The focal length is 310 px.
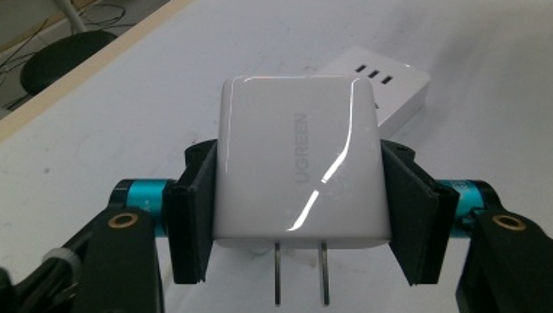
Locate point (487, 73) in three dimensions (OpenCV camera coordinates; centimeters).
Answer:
(22.0, -8.7, 33.4)

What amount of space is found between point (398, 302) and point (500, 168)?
0.143 m

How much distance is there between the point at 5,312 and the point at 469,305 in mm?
95

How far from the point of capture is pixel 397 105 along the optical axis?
26.3 cm

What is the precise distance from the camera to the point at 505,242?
0.066 m

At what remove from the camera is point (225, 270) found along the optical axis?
214 millimetres

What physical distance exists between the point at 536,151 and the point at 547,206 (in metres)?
0.056

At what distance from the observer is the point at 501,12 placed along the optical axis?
0.406 m

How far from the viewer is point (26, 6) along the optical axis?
136.6cm

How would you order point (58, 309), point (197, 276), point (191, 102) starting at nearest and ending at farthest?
point (58, 309) → point (197, 276) → point (191, 102)

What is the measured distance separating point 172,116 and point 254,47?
0.149m

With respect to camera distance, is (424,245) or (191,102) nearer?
(424,245)

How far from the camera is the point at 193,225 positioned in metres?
0.076

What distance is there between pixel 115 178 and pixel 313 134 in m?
0.242

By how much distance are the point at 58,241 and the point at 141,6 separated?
7.513ft

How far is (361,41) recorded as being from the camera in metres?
0.391

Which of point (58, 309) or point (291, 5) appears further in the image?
point (291, 5)

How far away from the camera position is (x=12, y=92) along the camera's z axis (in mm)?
1584

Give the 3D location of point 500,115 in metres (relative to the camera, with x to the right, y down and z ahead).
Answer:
(0.204, -0.038, 0.292)

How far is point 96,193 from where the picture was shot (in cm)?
26.9

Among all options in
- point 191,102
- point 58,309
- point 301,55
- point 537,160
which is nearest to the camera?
point 58,309

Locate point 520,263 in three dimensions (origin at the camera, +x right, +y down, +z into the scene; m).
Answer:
(0.046, 0.020, 0.061)

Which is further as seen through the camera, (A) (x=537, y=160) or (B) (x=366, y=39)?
(B) (x=366, y=39)
